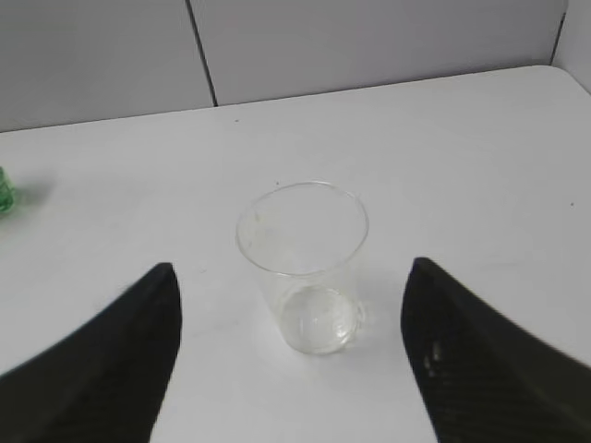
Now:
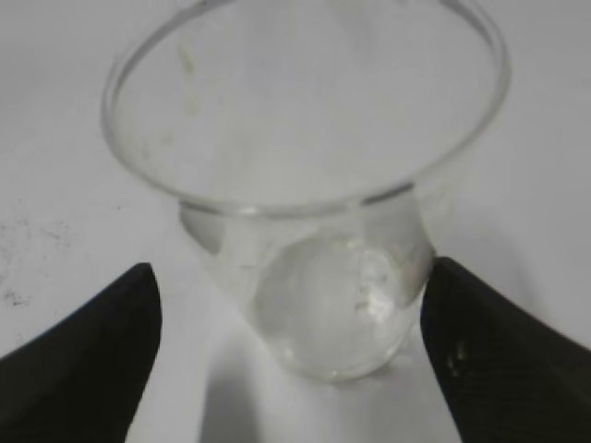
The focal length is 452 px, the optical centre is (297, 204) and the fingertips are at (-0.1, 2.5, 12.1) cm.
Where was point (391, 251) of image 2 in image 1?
[343, 293]
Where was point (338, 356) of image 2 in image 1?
[320, 342]
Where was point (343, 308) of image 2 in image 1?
[323, 320]
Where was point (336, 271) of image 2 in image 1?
[318, 304]
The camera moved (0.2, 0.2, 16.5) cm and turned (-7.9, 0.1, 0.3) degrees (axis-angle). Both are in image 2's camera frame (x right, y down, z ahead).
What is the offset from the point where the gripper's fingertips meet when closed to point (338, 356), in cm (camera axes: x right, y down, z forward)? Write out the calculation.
In image 1: (320, 342)
Lens distortion: small
Without the rotation = (320, 342) rotated by (7.9, -0.1, -0.3) degrees = (319, 276)
Disparity in y = 276 - 356 = -80 px
Pixels from centre = 276 - 204 = 72 px
Depth = (focal length * move down - pixels from centre * move ahead) / disparity = (452 * 0.2 - 72 * 16.5) / (-80) = (90.4 - 1188) / (-80) = -1097.6 / (-80) = 13.7 cm
Right of the camera = (x - centre x) * depth / focal length = (338 - 297) * 13.7 / 452 = 1.2 cm
Down from the camera = (y - centre y) * depth / focal length = (356 - 204) * 13.7 / 452 = 4.6 cm
From the fingertips = (right, down, depth) - fingertips = (1.2, 4.6, 13.7) - (-0.1, 2.5, 12.1) = (1.3, 2.1, 1.6) cm
If I closed now, would that point be between the fingertips? no
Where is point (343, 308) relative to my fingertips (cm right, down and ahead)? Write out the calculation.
In image 1: (323, 320)
Lens distortion: small
Without the rotation = (323, 320) rotated by (7.9, -0.1, -0.3) degrees = (322, 255)
Disparity in y = 255 - 308 = -53 px
Pixels from centre = 255 - 204 = 51 px
Depth = (focal length * move down - pixels from centre * move ahead) / disparity = (452 * 0.2 - 51 * 16.5) / (-53) = (90.4 - 841.5) / (-53) = -751.1 / (-53) = 14.2 cm
Right of the camera = (x - centre x) * depth / focal length = (343 - 297) * 14.2 / 452 = 1.4 cm
Down from the camera = (y - centre y) * depth / focal length = (308 - 204) * 14.2 / 452 = 3.3 cm
From the fingertips = (right, down, depth) - fingertips = (1.4, 3.3, 14.2) - (-0.1, 2.5, 12.1) = (1.5, 0.8, 2.1) cm
If I closed now, would that point be between the fingertips? no
